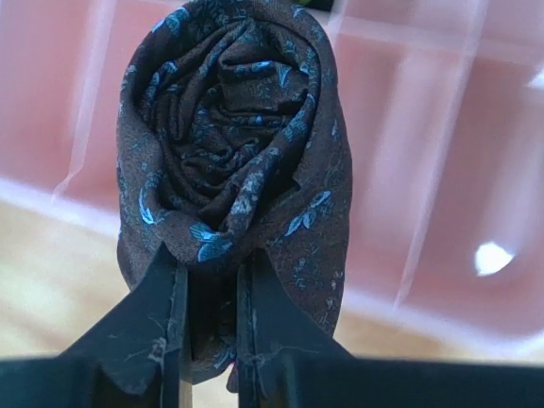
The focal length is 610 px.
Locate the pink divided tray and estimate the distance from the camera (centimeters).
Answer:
(474, 156), 32.8 centimeters

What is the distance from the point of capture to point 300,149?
0.136 meters

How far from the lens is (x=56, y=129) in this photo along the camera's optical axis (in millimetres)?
375

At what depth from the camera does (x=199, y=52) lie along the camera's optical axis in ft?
0.462

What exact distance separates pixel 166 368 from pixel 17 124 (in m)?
0.308

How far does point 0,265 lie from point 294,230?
352 millimetres

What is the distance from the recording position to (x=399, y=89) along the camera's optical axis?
331 millimetres

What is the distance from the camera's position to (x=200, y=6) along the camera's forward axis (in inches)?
5.56

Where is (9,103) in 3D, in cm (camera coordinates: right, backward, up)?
(-15.1, -33.7, 5.8)

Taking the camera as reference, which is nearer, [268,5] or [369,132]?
[268,5]

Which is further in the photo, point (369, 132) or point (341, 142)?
point (369, 132)

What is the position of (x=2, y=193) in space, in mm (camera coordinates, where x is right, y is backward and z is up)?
(-147, -319, 6)

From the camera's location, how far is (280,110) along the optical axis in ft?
0.468

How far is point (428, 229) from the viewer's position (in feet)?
1.096

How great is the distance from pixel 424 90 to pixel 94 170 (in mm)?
194

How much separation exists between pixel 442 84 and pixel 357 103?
4.5 cm

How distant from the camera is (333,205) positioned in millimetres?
143

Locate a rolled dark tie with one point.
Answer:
(233, 136)

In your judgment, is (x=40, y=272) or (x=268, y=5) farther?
(x=40, y=272)
